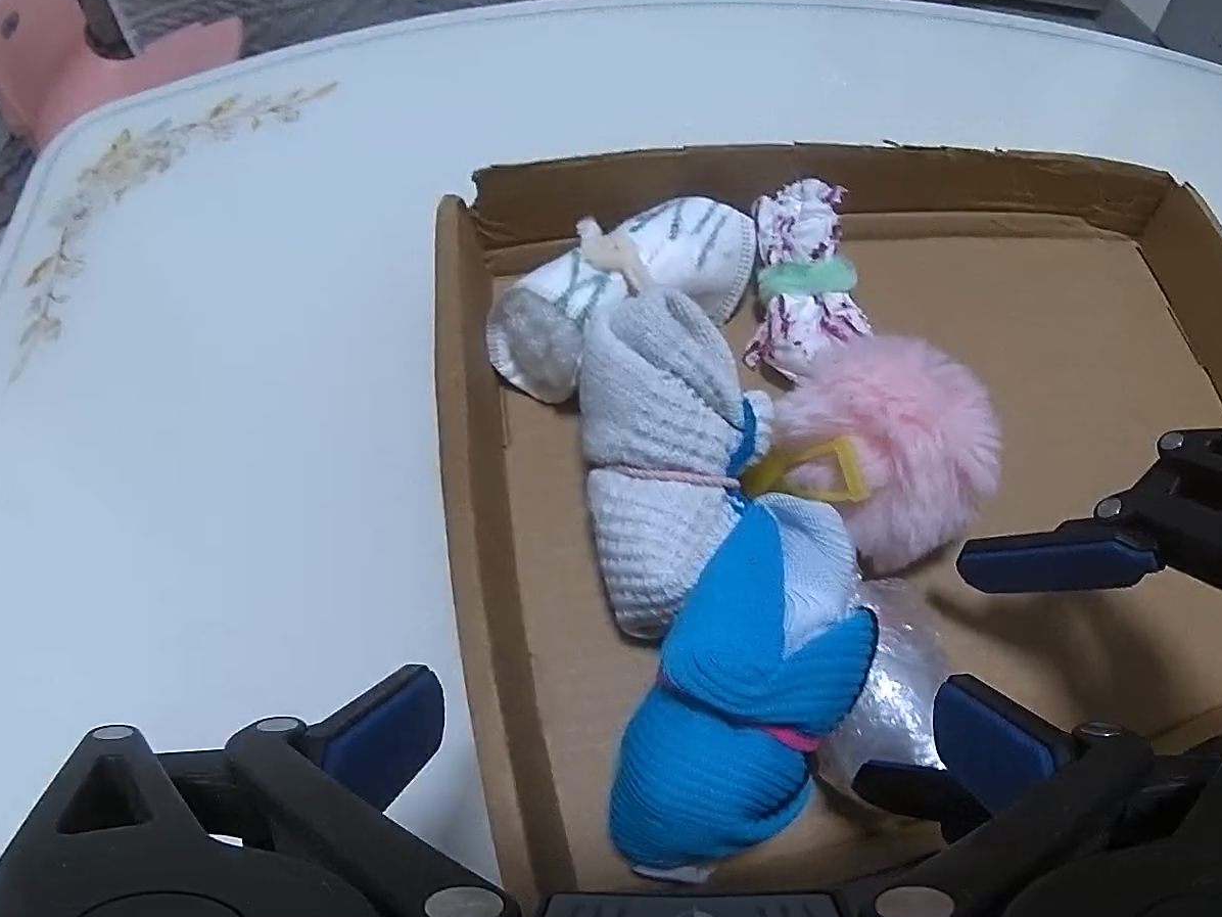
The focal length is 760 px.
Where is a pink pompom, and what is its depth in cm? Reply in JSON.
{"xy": [900, 448], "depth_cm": 19.5}
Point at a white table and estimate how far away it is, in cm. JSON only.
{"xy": [184, 425], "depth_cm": 23.8}
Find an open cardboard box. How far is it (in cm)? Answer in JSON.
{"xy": [463, 425], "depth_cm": 19.7}
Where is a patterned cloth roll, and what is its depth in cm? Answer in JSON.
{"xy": [803, 273], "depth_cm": 24.3}
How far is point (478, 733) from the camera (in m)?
0.164
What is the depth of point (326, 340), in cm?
25.7
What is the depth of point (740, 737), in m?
0.156
